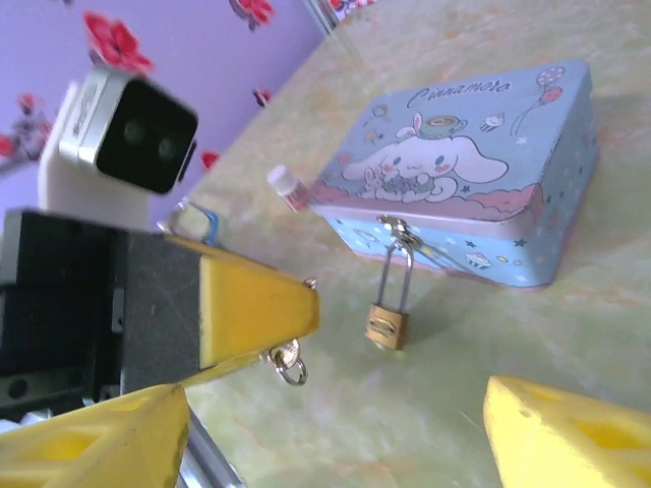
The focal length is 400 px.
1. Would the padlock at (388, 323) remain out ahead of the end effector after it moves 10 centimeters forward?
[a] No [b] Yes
b
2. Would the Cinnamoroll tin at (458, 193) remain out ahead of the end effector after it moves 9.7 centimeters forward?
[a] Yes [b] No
a
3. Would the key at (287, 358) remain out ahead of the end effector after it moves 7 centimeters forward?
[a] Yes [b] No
b
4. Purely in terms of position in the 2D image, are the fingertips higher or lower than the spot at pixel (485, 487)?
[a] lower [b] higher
b
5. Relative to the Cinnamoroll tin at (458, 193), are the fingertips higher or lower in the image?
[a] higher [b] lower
b
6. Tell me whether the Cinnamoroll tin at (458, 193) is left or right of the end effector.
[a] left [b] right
b
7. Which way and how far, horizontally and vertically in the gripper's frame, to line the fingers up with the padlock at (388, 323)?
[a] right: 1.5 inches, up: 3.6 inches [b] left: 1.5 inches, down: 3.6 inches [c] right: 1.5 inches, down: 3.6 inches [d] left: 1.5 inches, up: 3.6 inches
c
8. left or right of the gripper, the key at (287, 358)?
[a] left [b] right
a
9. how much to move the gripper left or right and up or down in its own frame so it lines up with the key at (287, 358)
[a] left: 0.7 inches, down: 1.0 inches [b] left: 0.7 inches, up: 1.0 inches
a
